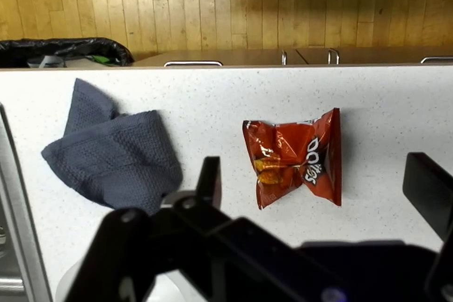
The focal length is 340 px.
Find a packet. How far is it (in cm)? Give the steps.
Location: (293, 156)
Endpoints: (251, 162), (341, 156)
Span in the image = √((341 − 251)² + (162 − 156)²) = 90 px
True span ≈ 11.5 cm
Depth = focal length × true span / span in the image = 340 × 11.5 / 90 = 43.4 cm
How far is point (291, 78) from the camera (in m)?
0.461
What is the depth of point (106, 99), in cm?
47.8
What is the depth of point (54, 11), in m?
1.359
